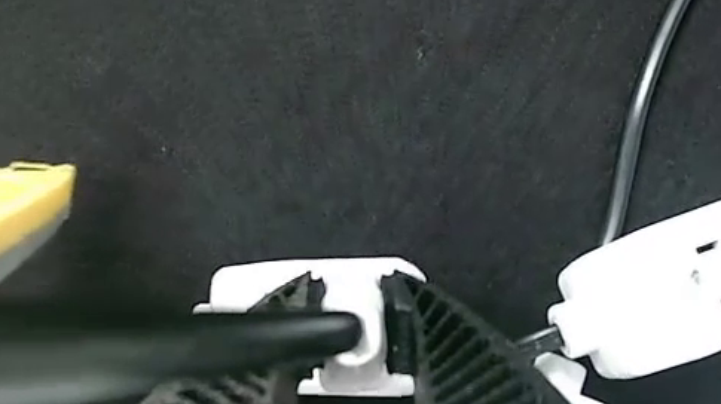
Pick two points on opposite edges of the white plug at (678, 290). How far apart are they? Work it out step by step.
True size ≈ 2.9 cm
Edges: (651, 225), (705, 355)
Apparent size = √((705 - 651)² + (355 - 225)²) = 141 px
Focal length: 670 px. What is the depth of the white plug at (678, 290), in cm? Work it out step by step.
Depth = focal length · true size / apparent size = 670 · 2.9 / 141 = 13.8 cm
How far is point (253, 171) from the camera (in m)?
0.18
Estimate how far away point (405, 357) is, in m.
0.12
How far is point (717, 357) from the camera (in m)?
0.16
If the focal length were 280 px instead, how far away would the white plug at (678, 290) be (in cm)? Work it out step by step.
Depth = focal length · true size / apparent size = 280 · 2.9 / 141 = 5.8 cm
